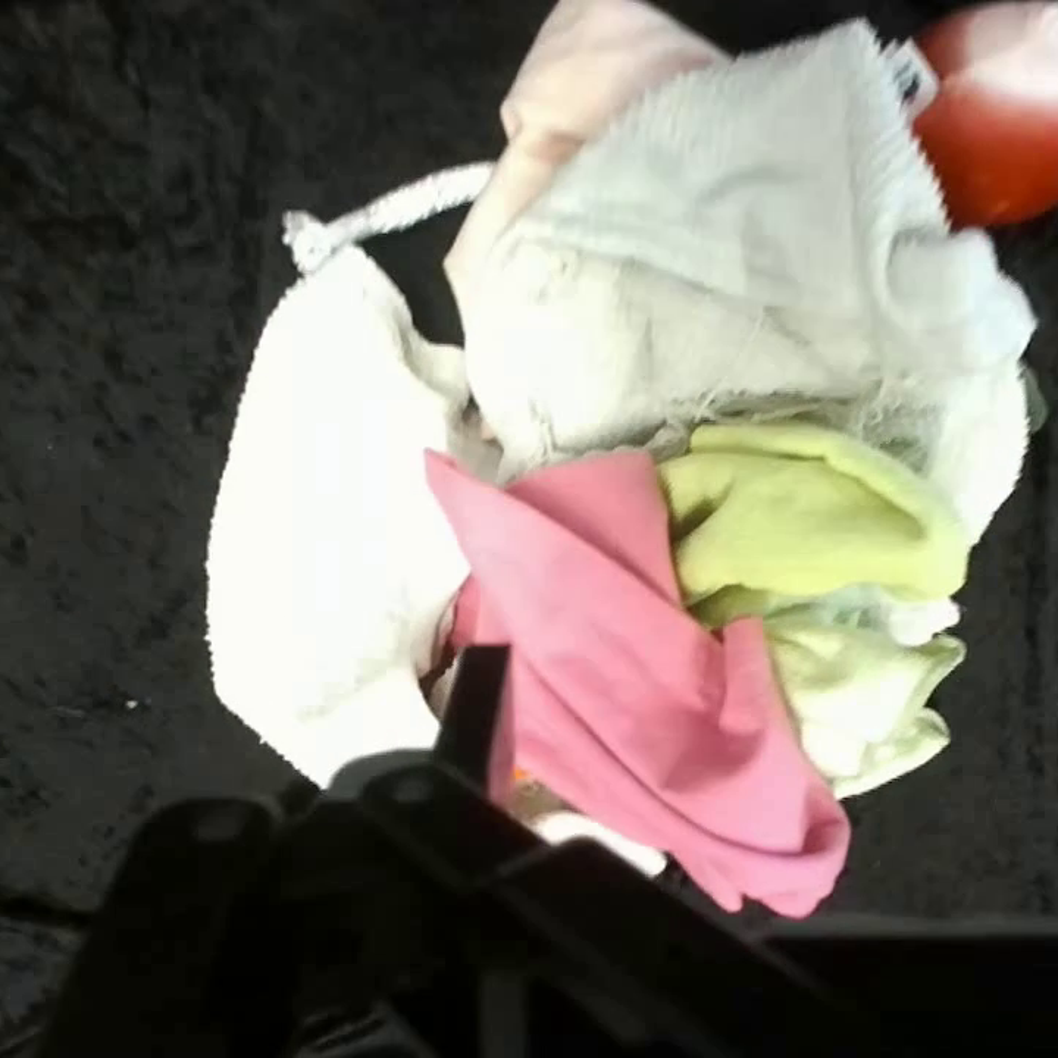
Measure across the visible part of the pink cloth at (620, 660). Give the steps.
Real size ≈ 15.8 cm
Endpoints: (525, 478), (744, 896)
Apparent size = √((744 − 525)² + (896 − 478)²) = 472 px
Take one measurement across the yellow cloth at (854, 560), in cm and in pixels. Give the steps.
Real size ≈ 7.4 cm
Endpoints: (765, 631), (940, 494)
Apparent size = √((940 − 765)² + (631 − 494)²) = 222 px
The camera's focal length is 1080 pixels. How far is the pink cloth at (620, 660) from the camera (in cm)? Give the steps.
Depth = focal length × real size / apparent size = 1080 × 15.8 / 472 = 36.2 cm
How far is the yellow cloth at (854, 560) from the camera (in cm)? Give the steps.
Depth = focal length × real size / apparent size = 1080 × 7.4 / 222 = 36.0 cm
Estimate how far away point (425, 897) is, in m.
0.10
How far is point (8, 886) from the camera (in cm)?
54.9
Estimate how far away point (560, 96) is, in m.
0.36
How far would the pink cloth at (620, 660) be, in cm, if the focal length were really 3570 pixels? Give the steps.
Depth = focal length × real size / apparent size = 3570 × 15.8 / 472 = 119.5 cm
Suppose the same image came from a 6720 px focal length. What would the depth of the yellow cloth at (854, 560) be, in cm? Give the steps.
Depth = focal length × real size / apparent size = 6720 × 7.4 / 222 = 224.0 cm
